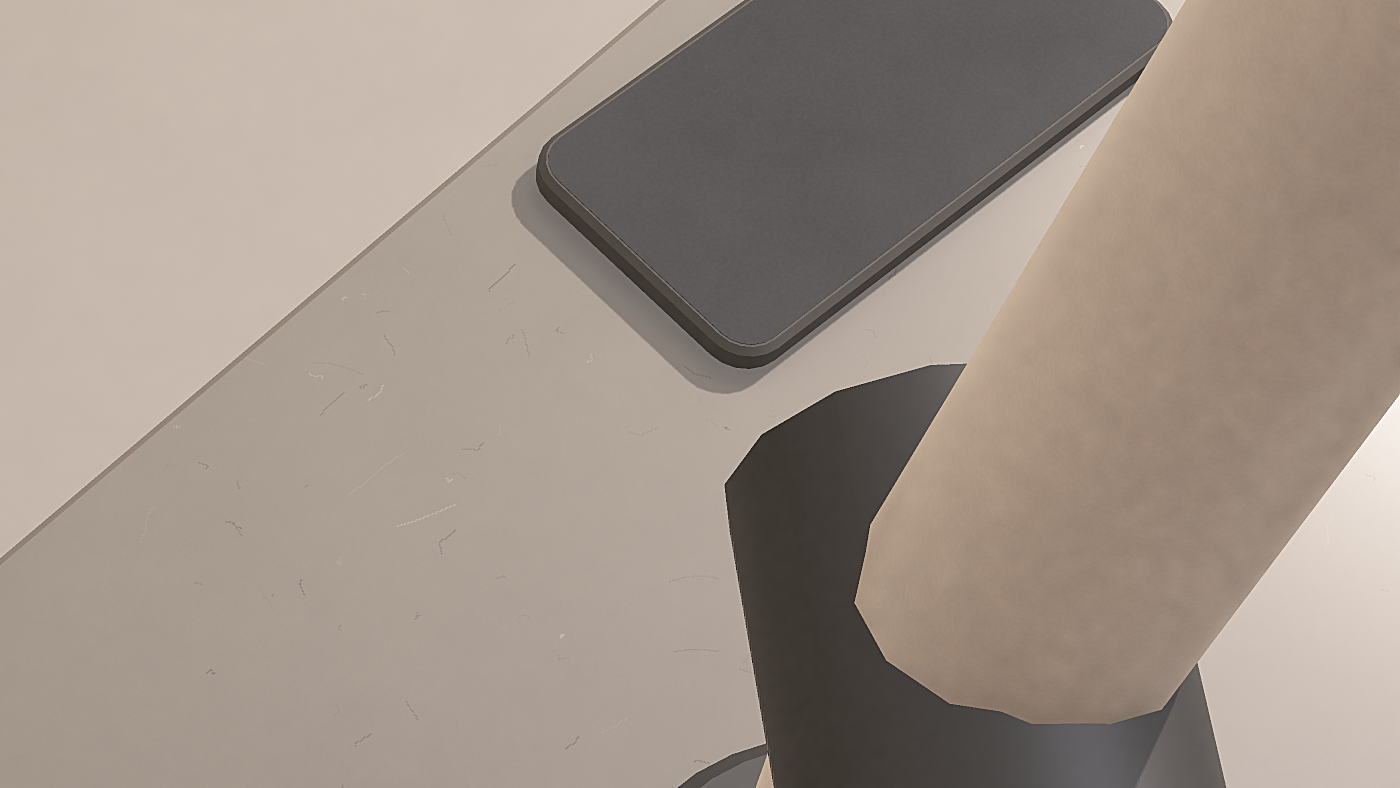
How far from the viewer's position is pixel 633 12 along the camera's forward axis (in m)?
2.00

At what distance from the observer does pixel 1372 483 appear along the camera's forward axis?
96.3 cm

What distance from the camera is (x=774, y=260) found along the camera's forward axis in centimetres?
96.0

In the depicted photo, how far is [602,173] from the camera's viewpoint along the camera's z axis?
0.96 meters

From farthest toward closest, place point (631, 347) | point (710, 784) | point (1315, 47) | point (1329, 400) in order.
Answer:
point (631, 347) → point (710, 784) → point (1329, 400) → point (1315, 47)

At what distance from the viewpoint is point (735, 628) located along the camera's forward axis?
3.014 ft

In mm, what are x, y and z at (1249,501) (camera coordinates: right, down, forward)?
(81, 16, 652)

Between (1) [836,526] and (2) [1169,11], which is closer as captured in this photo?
(1) [836,526]

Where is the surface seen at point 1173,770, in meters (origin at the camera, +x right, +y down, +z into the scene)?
(0.077, 0.061, 0.712)

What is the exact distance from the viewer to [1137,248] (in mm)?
623

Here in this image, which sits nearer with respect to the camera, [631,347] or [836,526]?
[836,526]

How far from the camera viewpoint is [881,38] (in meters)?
1.00

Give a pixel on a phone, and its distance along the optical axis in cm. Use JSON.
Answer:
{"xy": [827, 147], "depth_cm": 97.8}

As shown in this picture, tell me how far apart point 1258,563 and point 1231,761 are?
251mm

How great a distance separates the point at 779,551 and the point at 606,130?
0.25 m

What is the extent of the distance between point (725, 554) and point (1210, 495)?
0.29m

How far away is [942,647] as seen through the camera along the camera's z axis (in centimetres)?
70.3

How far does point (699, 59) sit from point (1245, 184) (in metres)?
0.40
